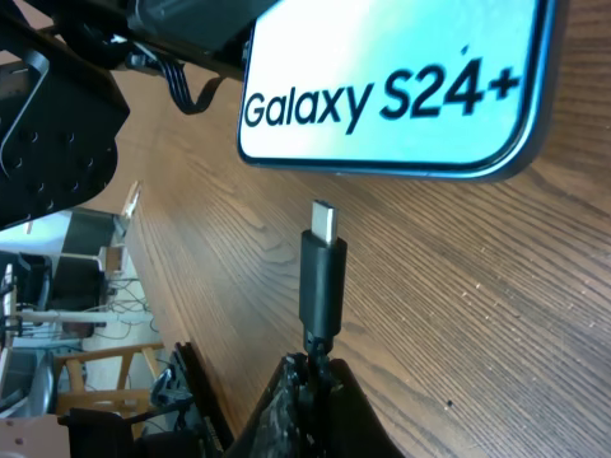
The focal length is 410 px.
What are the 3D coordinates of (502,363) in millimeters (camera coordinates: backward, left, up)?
(-234, -114, -78)

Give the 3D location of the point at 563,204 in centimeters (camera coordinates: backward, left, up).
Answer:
(-22.1, -14.3, 1.4)

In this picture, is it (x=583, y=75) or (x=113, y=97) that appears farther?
(x=583, y=75)

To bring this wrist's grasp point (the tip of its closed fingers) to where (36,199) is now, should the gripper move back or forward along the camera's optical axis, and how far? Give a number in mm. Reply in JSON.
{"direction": "forward", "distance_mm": 100}

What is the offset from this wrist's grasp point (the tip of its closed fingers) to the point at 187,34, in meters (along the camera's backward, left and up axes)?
(-0.016, 0.036, 0.086)

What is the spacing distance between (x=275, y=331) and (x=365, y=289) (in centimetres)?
12.4

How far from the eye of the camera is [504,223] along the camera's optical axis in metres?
0.25

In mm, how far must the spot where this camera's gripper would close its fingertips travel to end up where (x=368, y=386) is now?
231

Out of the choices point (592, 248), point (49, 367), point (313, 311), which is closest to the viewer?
point (313, 311)

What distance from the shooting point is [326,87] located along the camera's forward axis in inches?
3.30

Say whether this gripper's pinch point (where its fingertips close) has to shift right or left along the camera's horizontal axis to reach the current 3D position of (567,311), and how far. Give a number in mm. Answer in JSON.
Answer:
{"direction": "right", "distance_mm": 135}

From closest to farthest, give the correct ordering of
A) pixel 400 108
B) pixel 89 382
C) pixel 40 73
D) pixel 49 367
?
pixel 400 108 → pixel 40 73 → pixel 49 367 → pixel 89 382

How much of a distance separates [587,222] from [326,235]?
0.612 ft

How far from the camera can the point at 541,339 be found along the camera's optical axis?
0.720 feet

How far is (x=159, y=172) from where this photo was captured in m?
0.74

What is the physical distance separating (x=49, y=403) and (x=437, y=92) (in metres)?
1.87

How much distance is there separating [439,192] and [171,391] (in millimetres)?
394

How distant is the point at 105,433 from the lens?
0.35m

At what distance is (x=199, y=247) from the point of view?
22.47 inches

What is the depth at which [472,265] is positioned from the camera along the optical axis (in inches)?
10.16

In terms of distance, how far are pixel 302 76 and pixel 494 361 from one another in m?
0.22

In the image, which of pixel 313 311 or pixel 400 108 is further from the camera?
pixel 313 311

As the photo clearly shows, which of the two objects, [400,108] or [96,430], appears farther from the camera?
[96,430]

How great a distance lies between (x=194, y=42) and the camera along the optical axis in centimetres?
11.4

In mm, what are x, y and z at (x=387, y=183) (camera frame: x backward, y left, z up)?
(-324, -65, 36)

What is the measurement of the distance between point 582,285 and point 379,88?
196 millimetres

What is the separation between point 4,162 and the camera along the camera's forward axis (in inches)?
7.15
